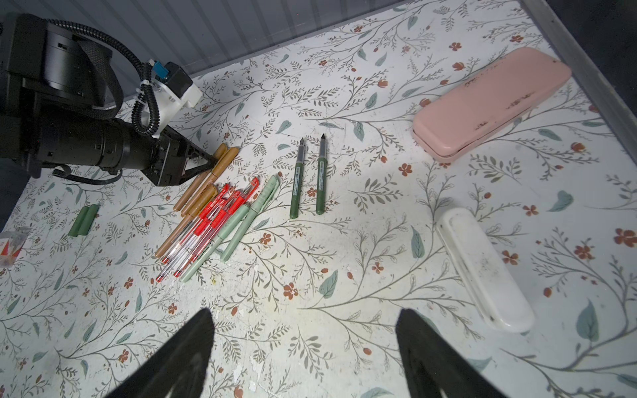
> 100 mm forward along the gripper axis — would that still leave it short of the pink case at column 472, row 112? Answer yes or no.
yes
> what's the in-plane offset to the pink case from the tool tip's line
191 mm right and 52 mm up to line up with the pink case.
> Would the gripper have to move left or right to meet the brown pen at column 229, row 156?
That's left.
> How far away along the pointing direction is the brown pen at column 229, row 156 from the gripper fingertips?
308 mm.
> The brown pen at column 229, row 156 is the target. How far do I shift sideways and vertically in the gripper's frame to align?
In gripper coordinates, pointing the fingers straight at the brown pen at column 229, row 156 calls for a shift of 140 mm left and 28 mm down.
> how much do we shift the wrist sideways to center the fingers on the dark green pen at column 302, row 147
Should be 13 mm left.
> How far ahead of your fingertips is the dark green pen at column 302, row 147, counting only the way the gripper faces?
Around 281 mm forward.
